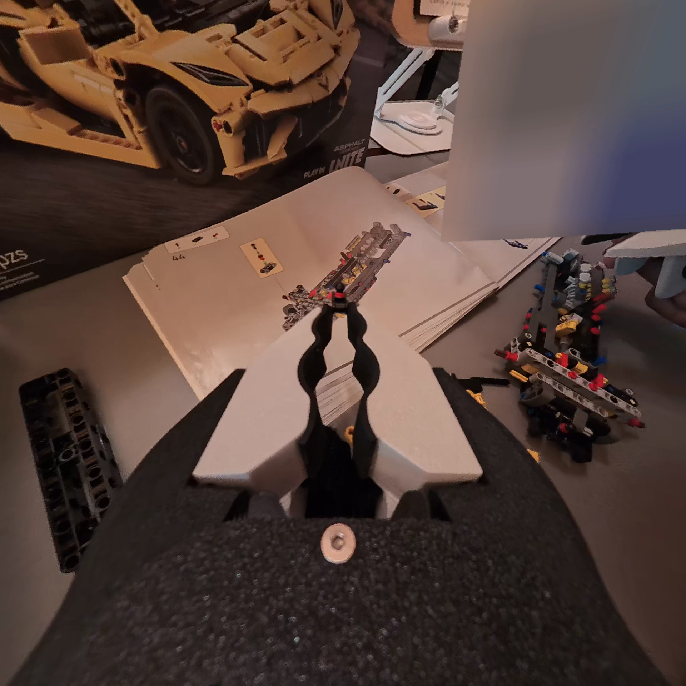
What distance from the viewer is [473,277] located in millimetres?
273

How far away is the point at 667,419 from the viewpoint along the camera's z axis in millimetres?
233

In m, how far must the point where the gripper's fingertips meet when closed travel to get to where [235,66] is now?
0.204

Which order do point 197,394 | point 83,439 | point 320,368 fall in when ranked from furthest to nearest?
1. point 197,394
2. point 83,439
3. point 320,368

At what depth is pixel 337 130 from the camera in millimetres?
300

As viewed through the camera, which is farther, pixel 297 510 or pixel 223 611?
pixel 297 510

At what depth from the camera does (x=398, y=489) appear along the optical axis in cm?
6.9

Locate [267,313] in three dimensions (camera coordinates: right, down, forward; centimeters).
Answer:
(-6.0, -2.3, 22.8)

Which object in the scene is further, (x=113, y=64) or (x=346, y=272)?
(x=346, y=272)

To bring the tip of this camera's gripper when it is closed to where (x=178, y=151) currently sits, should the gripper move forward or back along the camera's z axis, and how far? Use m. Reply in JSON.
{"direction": "forward", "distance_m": 0.061}

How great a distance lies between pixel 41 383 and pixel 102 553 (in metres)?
0.170

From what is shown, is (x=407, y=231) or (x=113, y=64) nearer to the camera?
(x=113, y=64)

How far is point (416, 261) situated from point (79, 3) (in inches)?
10.10

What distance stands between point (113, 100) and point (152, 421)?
194mm

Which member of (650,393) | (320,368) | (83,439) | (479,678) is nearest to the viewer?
(479,678)

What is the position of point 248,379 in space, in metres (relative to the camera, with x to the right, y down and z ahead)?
(-0.030, 0.012, 0.091)

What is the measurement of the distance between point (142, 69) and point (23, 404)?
20.5 centimetres

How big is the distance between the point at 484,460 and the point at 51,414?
0.215 m

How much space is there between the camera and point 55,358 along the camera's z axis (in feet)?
0.609

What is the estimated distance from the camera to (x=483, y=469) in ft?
0.216

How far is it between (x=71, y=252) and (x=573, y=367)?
383 mm

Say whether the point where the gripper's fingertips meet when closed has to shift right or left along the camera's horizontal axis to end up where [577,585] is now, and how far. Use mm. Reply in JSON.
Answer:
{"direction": "right", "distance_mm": 39}

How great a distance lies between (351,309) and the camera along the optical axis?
138mm

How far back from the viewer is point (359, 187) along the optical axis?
296 millimetres

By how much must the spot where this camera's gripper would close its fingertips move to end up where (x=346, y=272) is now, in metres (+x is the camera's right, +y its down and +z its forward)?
(0.003, -0.050, 0.109)

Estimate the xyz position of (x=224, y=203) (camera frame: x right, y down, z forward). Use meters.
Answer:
(-0.110, -0.129, 0.266)

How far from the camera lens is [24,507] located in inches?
5.63
